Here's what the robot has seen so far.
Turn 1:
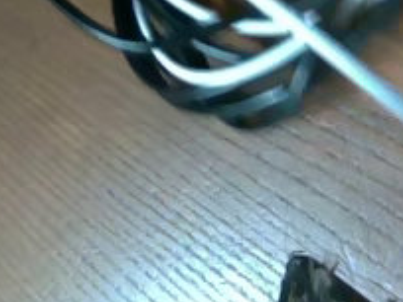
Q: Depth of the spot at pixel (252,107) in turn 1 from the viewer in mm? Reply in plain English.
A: 191 millimeters, roughly.
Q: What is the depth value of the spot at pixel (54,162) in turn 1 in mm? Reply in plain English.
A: Depth: 227 millimeters.
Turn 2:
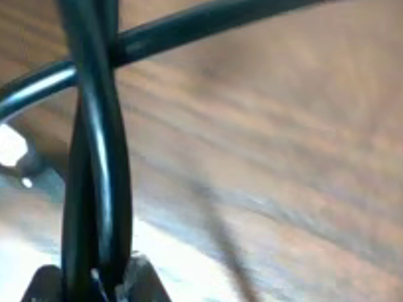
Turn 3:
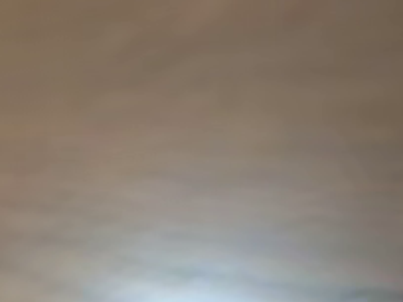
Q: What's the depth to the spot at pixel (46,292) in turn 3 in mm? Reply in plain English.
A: That's 324 millimeters.
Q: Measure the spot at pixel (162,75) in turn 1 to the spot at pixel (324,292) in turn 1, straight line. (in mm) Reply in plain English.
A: My estimate is 126 millimeters.
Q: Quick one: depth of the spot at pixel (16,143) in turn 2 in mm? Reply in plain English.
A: The spot at pixel (16,143) in turn 2 sits about 245 millimeters away.
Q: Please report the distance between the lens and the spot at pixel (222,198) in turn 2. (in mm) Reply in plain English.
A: It's about 232 millimeters away.
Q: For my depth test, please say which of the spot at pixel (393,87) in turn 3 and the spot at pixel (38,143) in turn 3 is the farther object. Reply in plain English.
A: My answer is the spot at pixel (38,143) in turn 3.
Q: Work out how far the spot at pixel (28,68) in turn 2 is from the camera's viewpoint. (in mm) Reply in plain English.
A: The depth is 244 millimeters.
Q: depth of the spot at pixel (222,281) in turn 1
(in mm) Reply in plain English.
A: I'd say 196 millimeters.
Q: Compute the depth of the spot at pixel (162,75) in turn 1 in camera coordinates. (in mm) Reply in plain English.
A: The camera is 205 millimeters from the spot at pixel (162,75) in turn 1.
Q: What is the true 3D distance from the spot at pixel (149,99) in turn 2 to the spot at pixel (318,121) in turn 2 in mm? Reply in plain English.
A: Approximately 59 millimeters.
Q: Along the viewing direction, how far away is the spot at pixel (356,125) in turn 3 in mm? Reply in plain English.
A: The camera is 277 millimeters from the spot at pixel (356,125) in turn 3.
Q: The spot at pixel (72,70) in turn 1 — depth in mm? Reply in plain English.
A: Close to 224 millimeters.
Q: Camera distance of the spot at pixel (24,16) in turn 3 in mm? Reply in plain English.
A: About 312 millimeters.
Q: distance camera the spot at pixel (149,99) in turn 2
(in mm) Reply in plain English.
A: Depth: 236 millimeters.
